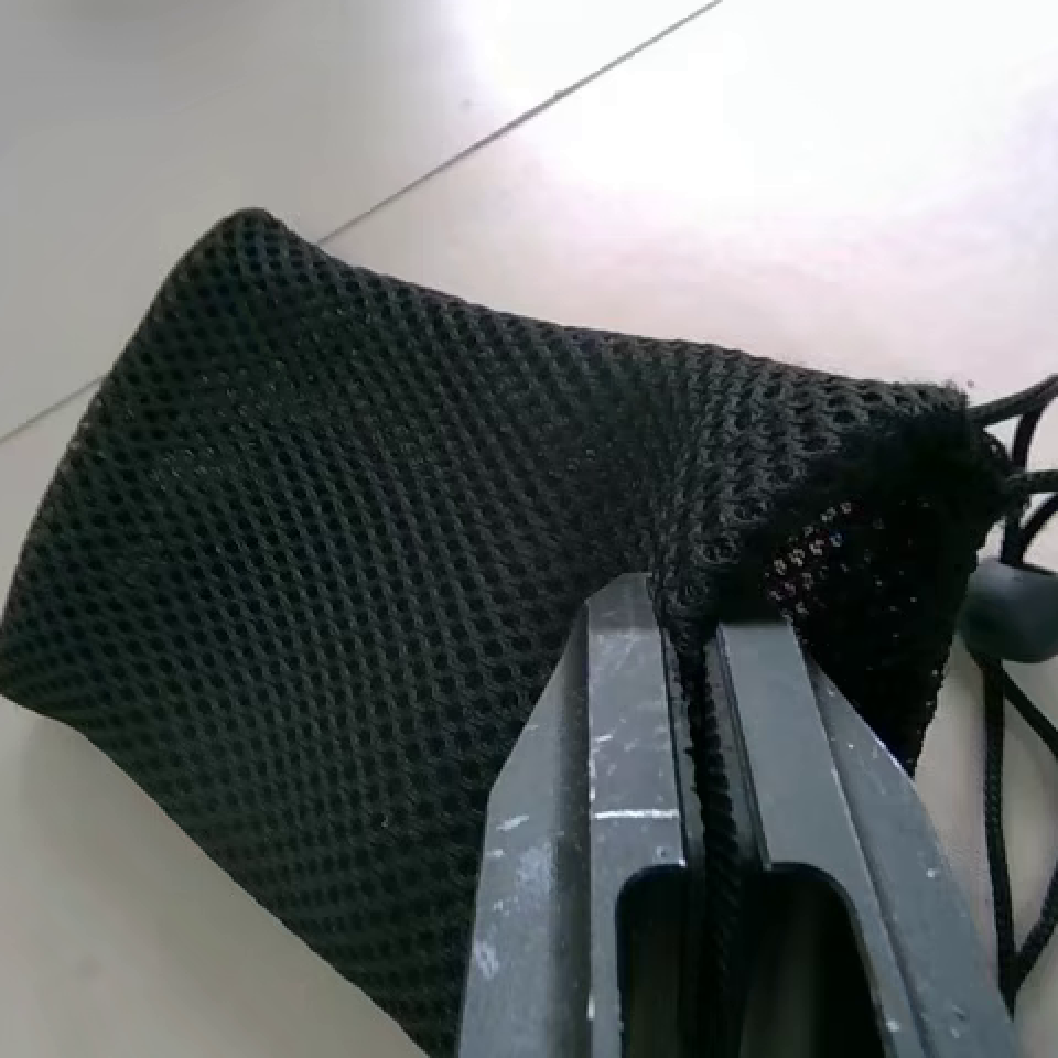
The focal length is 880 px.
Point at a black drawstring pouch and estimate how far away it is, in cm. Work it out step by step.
Position in the image: (344, 494)
Edge pixels: (334, 963), (609, 333)
Apparent span = √((609 − 334)² + (963 − 333)²) = 687 px
True span ≈ 8.7 cm
Distance from the camera = focal length × true span ÷ apparent span = 880 × 8.7 ÷ 687 = 11.1 cm
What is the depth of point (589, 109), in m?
0.185
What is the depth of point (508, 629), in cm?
10.4
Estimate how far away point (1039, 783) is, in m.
0.118
